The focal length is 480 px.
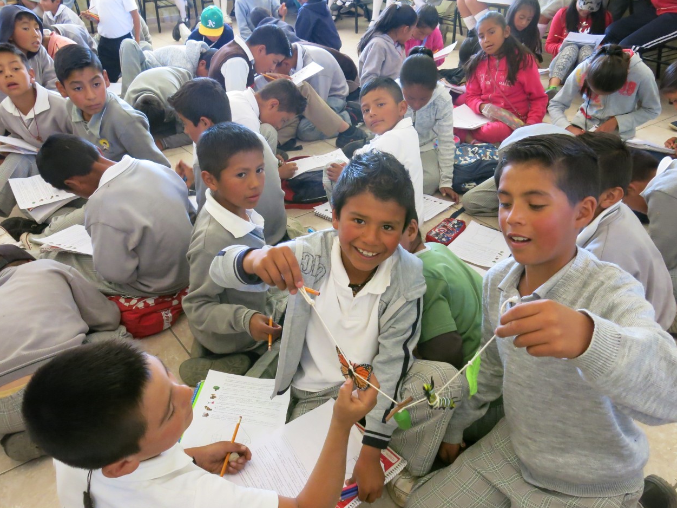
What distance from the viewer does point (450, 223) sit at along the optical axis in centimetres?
244

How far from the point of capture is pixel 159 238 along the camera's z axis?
185cm

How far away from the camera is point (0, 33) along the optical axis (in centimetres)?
318

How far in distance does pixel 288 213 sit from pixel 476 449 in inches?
69.5

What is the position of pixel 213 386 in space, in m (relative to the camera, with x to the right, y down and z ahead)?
(-0.38, 0.40, 1.45)

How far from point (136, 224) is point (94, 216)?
15 centimetres

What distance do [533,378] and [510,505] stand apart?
0.36 meters

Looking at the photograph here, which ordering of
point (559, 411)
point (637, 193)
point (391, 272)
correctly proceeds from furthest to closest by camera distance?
point (637, 193) → point (391, 272) → point (559, 411)

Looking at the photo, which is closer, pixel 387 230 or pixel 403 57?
pixel 387 230

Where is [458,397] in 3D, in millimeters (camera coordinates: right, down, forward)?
(321, 382, 1273)

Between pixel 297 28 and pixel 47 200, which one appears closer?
pixel 47 200

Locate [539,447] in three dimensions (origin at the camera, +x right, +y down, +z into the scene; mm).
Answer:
(473, 454, 1122)

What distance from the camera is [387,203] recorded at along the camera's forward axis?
1180mm

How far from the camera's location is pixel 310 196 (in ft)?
8.96

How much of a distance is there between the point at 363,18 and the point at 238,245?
6.62 metres

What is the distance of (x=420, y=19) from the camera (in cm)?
395

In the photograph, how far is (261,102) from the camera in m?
2.73

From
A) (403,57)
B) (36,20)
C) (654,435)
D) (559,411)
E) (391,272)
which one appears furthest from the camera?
(403,57)

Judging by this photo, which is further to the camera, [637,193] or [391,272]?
[637,193]

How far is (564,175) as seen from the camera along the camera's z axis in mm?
1010

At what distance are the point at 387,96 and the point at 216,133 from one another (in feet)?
3.17

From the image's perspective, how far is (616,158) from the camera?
1.56m

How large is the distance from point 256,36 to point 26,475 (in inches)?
108
